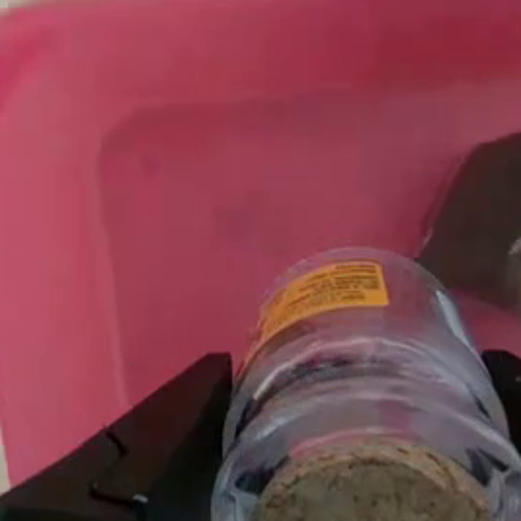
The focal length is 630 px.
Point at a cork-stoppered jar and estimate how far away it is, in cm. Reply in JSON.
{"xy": [361, 440], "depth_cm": 6.6}
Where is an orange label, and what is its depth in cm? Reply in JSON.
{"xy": [319, 289], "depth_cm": 9.7}
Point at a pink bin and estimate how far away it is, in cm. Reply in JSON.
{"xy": [153, 129], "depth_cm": 18.4}
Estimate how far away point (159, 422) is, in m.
0.077
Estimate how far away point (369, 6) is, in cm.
18.6
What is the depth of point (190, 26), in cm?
18.2
